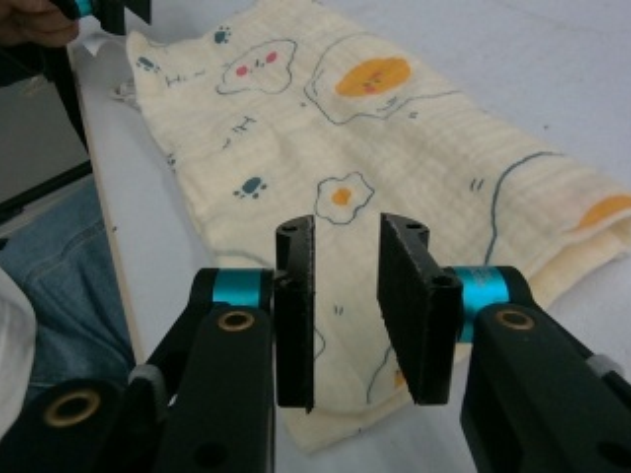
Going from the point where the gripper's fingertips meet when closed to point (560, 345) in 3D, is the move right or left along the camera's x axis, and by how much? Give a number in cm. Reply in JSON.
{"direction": "right", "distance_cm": 2.9}

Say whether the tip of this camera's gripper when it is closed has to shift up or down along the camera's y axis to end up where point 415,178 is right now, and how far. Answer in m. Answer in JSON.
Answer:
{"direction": "up", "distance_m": 0.029}

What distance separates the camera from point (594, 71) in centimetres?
20.2

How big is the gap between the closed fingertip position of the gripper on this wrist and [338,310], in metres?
0.044

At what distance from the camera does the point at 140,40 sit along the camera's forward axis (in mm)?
304

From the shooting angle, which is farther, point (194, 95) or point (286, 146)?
point (194, 95)

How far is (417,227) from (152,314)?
131 millimetres

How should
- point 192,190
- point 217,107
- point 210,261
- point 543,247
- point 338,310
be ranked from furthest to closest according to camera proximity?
point 217,107 > point 192,190 > point 210,261 > point 338,310 > point 543,247

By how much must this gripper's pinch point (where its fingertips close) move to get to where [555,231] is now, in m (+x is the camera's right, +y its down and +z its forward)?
(0.066, -0.008, 0.017)

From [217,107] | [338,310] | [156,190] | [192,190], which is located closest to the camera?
[338,310]

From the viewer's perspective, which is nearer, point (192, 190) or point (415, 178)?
point (415, 178)

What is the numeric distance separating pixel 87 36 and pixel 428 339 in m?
0.472

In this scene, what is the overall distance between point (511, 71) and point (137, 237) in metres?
0.207

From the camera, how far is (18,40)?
0.338 meters

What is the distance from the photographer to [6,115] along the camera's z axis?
1869 mm

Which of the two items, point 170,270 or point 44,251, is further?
point 44,251

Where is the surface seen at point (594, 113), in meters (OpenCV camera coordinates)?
(0.120, -0.053, 0.187)

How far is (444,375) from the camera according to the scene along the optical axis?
7.6 centimetres

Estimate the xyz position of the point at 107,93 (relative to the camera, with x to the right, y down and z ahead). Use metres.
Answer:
(-0.161, -0.111, 0.326)

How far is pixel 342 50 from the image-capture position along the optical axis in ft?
0.777

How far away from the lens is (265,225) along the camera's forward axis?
0.191m

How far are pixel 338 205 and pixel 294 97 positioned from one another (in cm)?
8.8

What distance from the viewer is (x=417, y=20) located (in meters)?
0.270

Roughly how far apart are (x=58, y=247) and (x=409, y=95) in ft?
0.985

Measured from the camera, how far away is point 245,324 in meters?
0.068

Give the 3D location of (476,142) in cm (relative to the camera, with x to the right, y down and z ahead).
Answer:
(6.1, -3.5, 16.3)

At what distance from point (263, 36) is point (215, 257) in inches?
6.65
